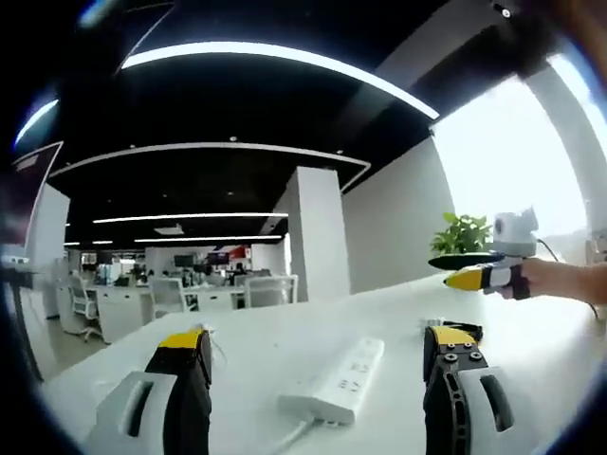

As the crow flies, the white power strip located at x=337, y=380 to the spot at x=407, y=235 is 8.9 feet.
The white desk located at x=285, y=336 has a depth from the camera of 1.4 feet.
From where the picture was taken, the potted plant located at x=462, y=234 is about 2.4 feet away.
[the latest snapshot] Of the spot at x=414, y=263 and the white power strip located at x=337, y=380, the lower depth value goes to the white power strip located at x=337, y=380.
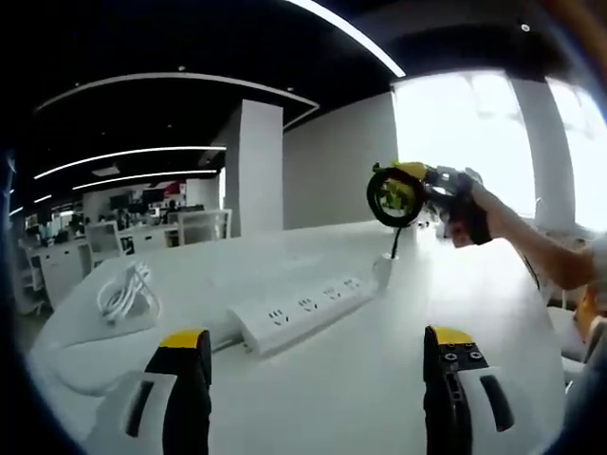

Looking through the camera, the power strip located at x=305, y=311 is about 0.7 feet away.
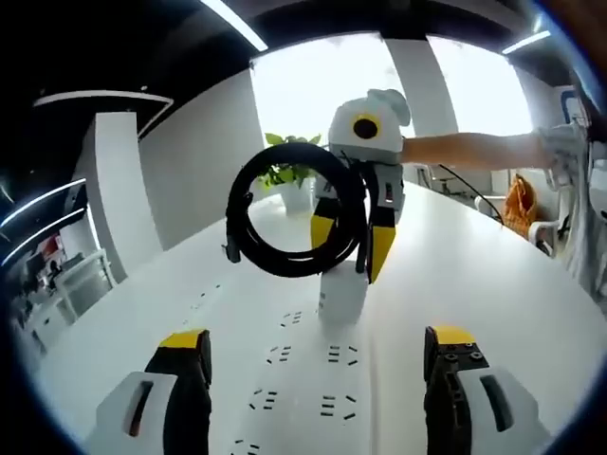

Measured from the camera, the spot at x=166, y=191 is 7.8 feet away.
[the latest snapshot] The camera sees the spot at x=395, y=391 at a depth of 0.3 feet.
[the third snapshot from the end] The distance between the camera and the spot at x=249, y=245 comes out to 17.2 feet.
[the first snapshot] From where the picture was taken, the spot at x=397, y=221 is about 9.1 feet away.
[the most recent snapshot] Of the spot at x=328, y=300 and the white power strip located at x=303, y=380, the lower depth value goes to the white power strip located at x=303, y=380.
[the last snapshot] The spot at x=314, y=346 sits 0.5 feet from the camera.
